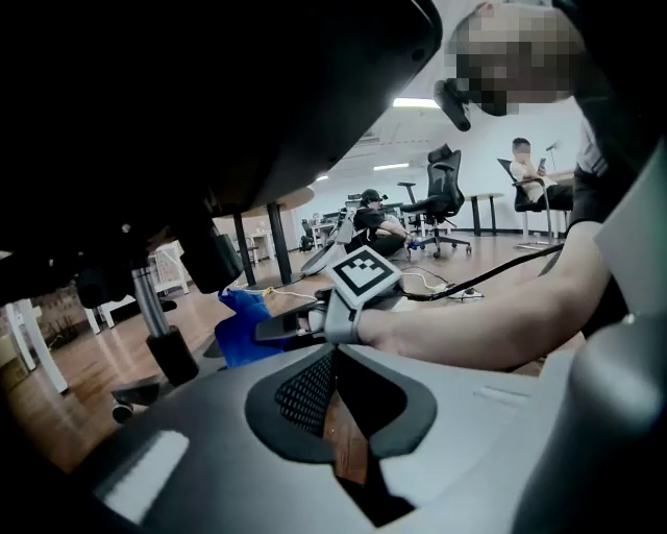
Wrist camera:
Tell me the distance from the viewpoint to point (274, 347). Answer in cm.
Maybe 17.4 cm.
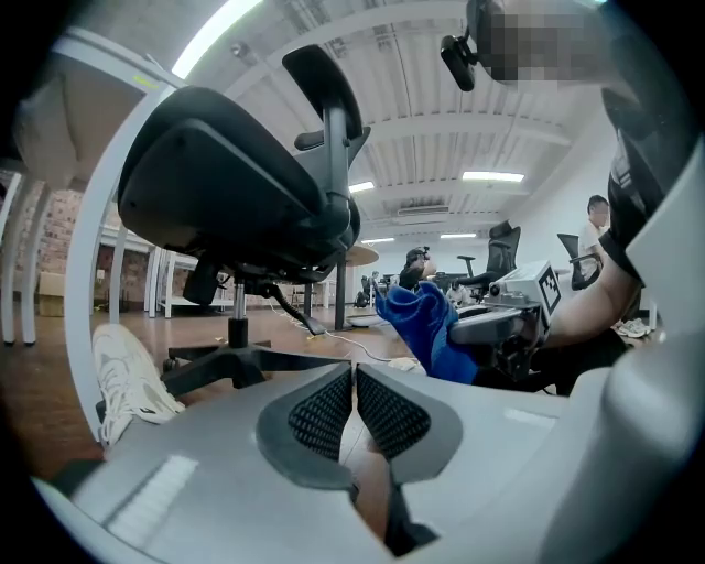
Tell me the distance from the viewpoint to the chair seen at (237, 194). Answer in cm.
Maybe 18.3 cm.
